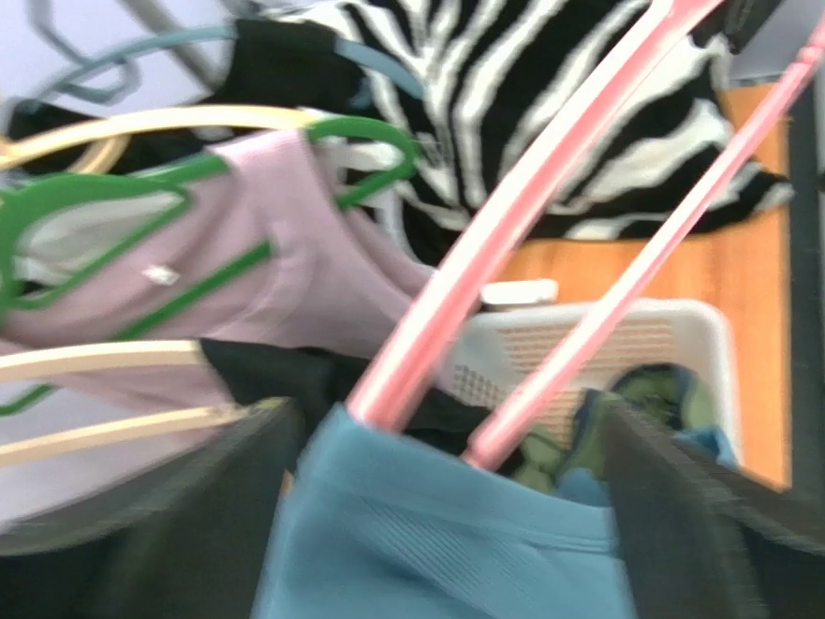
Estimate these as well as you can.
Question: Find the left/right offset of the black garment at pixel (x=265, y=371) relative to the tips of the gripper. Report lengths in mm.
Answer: left: 111 millimetres

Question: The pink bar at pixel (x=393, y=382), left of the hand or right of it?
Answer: left

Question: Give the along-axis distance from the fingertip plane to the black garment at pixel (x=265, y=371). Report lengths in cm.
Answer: 13.8 centimetres

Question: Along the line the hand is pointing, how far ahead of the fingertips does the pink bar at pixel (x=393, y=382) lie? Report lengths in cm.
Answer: 1.2 centimetres

